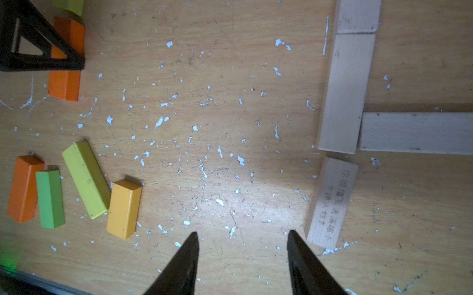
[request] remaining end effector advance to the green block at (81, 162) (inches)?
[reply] The green block at (81, 162) is 4.4 in ahead.
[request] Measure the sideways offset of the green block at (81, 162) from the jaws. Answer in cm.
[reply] About 19.5 cm to the left.
